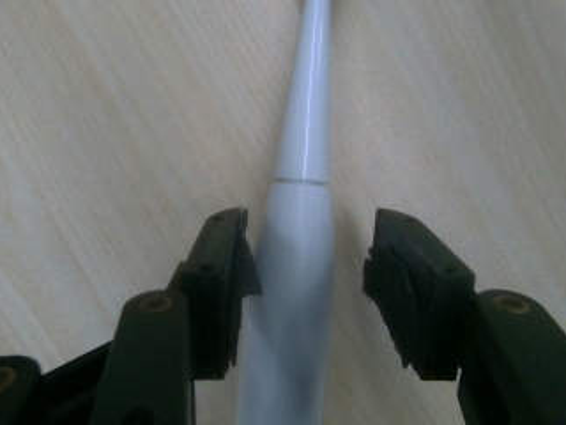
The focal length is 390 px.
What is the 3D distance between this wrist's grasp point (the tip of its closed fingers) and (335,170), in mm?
25

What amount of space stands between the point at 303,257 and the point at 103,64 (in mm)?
88

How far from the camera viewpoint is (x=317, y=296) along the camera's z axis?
0.09 m

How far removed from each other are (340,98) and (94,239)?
0.296 ft

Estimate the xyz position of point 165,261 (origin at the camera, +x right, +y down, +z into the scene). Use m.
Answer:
(-0.038, 0.016, 0.123)

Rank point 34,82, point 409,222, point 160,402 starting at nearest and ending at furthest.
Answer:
point 160,402
point 409,222
point 34,82

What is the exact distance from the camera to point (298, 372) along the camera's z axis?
0.09m

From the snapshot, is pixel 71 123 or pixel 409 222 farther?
pixel 71 123

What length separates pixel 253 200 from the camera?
0.12 m

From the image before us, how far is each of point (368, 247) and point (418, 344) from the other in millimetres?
52

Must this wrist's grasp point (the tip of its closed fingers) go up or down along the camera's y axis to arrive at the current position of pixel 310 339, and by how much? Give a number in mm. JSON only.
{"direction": "down", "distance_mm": 23}

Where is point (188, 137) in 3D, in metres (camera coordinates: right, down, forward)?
(-0.030, -0.024, 0.121)

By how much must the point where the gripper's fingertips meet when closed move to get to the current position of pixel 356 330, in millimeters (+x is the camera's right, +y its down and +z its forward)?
(18, 32, 13)

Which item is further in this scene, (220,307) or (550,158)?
(550,158)

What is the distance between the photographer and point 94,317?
0.403 ft

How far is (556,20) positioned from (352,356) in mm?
125

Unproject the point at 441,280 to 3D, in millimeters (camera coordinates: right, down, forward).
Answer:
(28, 12, 69)

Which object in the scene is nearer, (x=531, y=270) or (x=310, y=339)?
(x=310, y=339)

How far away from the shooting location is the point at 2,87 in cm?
11.8

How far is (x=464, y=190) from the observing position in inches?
4.92

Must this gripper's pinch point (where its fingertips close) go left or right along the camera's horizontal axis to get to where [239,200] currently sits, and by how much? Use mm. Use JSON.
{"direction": "left", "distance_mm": 20}

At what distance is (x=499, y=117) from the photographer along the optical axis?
0.407ft

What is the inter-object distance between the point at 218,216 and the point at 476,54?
0.319 ft

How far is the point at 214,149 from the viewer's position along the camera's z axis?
4.77 inches

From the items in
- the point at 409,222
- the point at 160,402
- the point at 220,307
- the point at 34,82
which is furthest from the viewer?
the point at 34,82

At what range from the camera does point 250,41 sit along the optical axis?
0.393 ft

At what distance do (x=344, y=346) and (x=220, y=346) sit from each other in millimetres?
67
